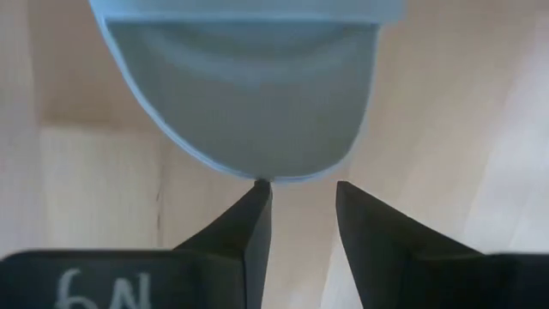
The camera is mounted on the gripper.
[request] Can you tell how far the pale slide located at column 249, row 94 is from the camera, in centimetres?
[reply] around 12.0 cm
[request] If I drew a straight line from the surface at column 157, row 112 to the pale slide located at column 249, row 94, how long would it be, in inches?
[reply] around 1.5 in
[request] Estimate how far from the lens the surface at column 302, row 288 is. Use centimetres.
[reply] around 16.7 cm
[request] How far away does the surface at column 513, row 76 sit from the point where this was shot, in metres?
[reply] around 0.160 m
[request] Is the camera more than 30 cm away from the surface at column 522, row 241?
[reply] nope
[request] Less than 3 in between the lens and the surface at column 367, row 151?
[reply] nope
